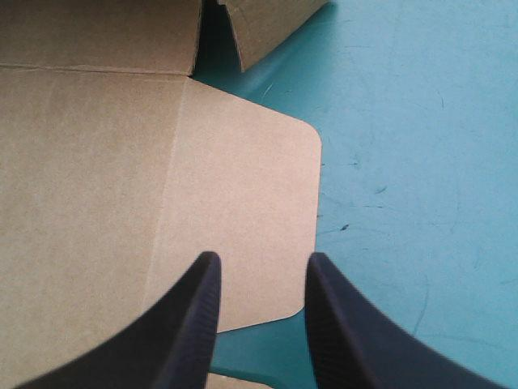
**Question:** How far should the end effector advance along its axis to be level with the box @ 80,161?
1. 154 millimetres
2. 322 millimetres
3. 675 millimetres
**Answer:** 1

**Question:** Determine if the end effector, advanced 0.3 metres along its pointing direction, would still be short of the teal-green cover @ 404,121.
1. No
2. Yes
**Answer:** 1

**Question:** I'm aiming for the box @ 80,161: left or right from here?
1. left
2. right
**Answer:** 1

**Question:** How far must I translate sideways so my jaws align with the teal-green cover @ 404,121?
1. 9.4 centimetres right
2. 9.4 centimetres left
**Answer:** 1

